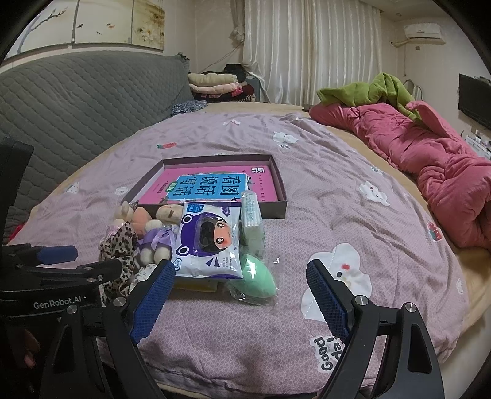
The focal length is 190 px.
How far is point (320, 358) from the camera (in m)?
0.13
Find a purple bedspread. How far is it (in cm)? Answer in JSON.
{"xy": [214, 345], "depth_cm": 15.1}
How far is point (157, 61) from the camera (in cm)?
100.9
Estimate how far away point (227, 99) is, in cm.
170.9
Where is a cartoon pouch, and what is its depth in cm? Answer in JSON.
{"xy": [207, 243], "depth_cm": 20.0}
